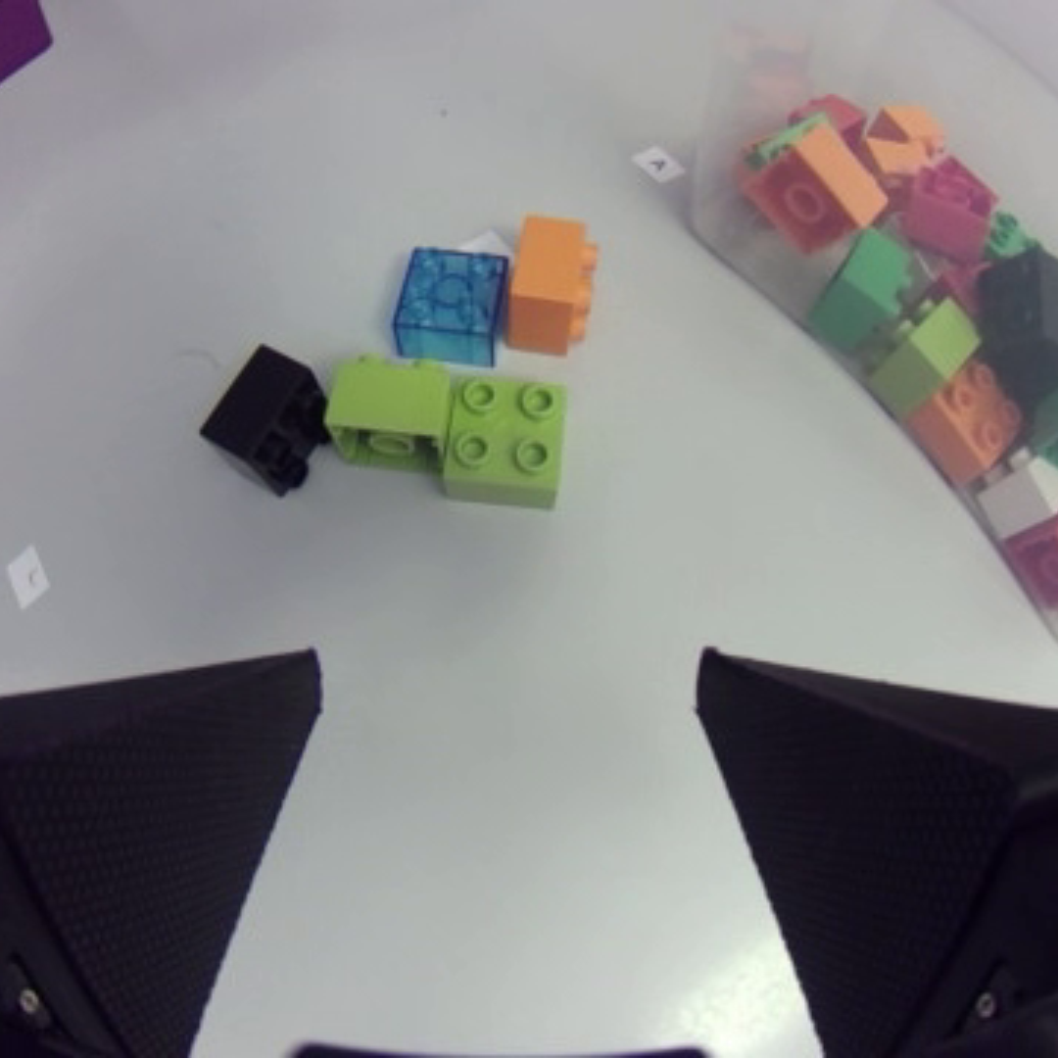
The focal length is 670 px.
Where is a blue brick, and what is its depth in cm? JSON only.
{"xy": [448, 304], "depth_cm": 19.7}
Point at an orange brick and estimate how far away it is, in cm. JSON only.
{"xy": [551, 286], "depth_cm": 18.5}
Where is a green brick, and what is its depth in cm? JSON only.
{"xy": [465, 433], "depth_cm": 18.1}
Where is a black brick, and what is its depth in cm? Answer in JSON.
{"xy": [263, 418], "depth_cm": 17.1}
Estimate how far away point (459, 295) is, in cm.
19.9
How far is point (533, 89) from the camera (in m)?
0.257
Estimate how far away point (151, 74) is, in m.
0.270
